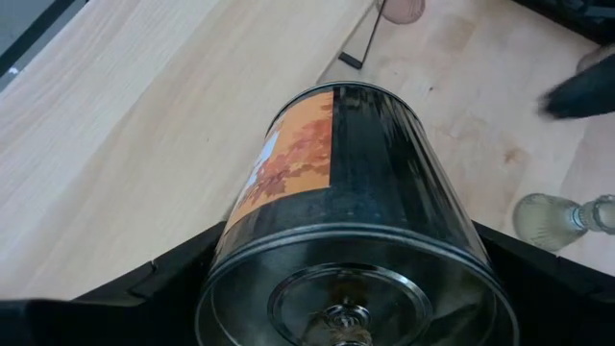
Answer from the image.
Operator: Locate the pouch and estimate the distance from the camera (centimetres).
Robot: I can't see the pouch here.
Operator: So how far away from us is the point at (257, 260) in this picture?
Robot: around 6.8cm
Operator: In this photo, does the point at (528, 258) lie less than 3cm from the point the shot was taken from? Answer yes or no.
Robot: no
